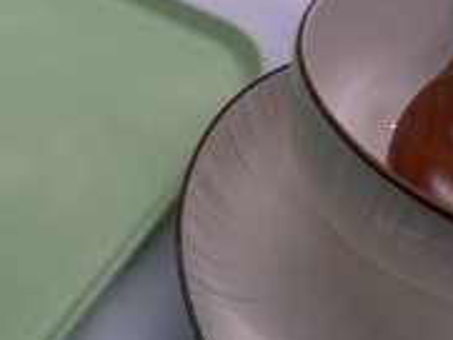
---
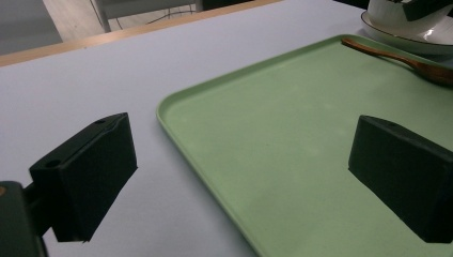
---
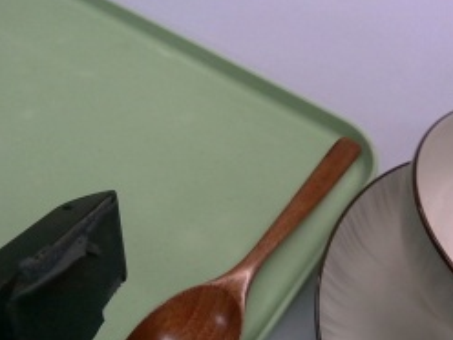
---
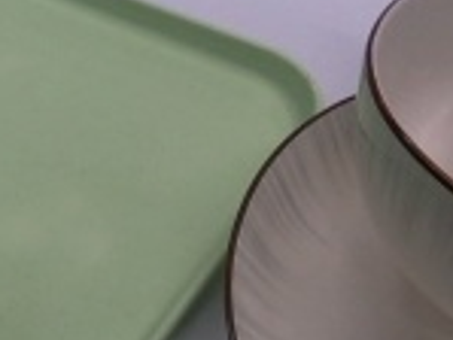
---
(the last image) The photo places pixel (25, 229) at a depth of 20.2 cm.
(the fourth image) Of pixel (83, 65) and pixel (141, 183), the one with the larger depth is pixel (83, 65).
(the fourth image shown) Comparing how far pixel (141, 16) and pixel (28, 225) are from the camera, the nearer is pixel (28, 225).
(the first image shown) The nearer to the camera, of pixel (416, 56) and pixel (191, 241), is pixel (191, 241).
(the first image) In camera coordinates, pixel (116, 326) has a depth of 17.0 cm.
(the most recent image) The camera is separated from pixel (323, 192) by 19.7 cm.
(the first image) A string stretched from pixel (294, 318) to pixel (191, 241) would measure 4.1 cm.
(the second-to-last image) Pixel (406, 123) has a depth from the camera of 25.5 cm.
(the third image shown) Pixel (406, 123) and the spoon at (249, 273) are 15.3 cm apart.
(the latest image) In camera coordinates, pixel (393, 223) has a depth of 14.7 cm.
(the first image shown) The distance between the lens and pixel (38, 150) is 20.5 cm.
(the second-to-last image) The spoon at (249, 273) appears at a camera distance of 18.6 cm.
